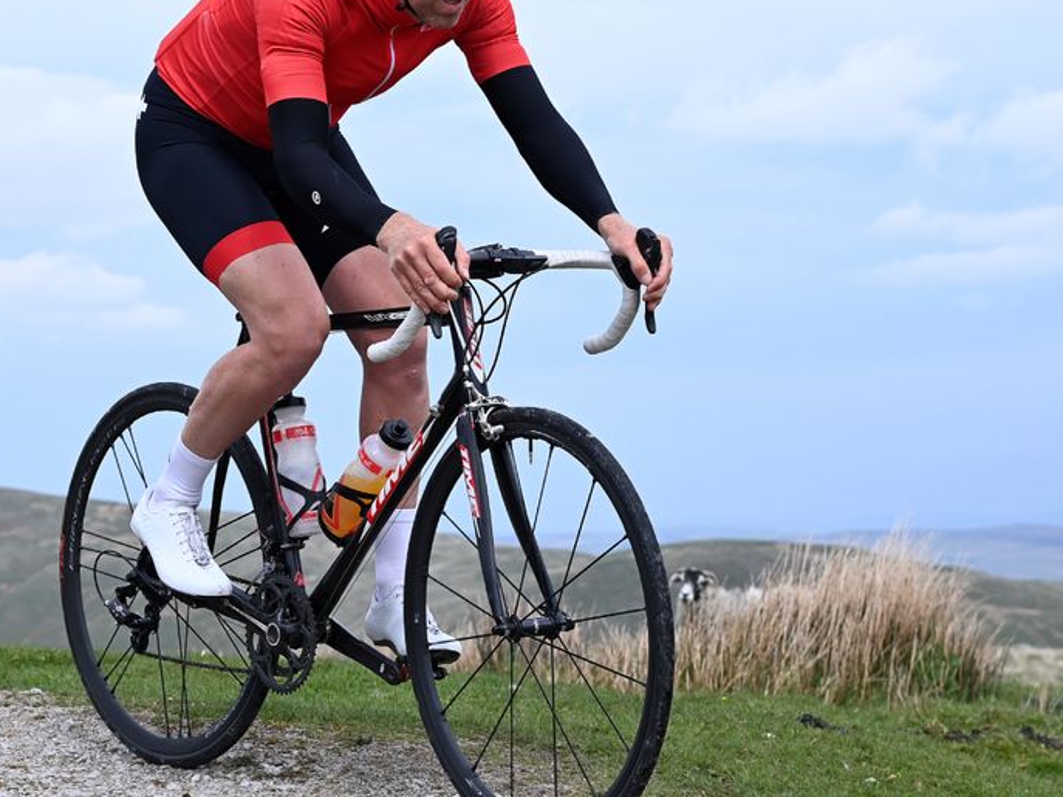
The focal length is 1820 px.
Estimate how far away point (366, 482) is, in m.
5.117
